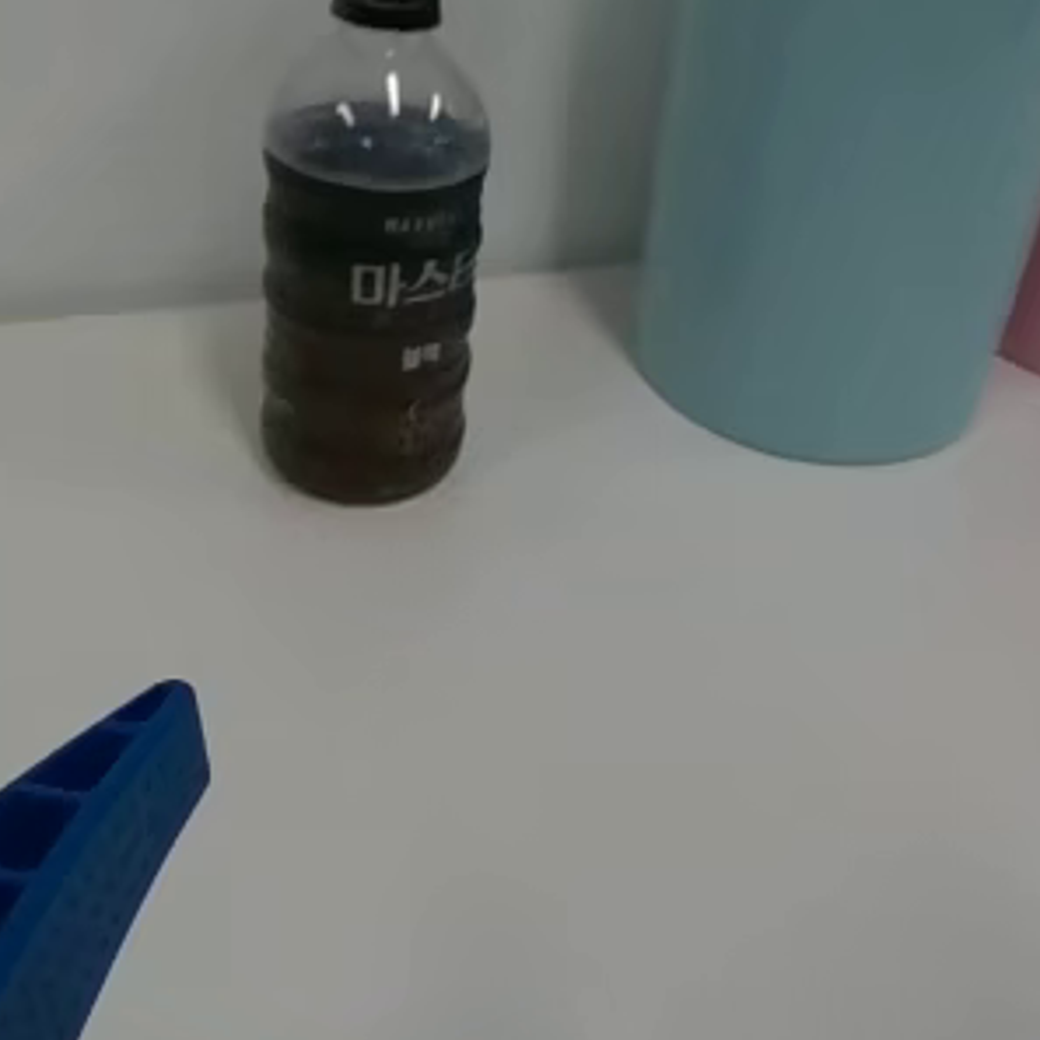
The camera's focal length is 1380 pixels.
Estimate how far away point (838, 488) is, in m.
0.51
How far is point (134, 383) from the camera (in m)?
0.51
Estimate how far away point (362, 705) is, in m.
0.38
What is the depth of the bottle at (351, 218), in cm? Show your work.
Real span ≈ 6.5 cm
Opposite edges: (263, 217), (480, 220)
Span in pixels = sqrt((480 - 263)^2 + (220 - 217)^2) = 217 px
Depth = focal length * real span / span in pixels = 1380 * 6.5 / 217 = 41.3 cm
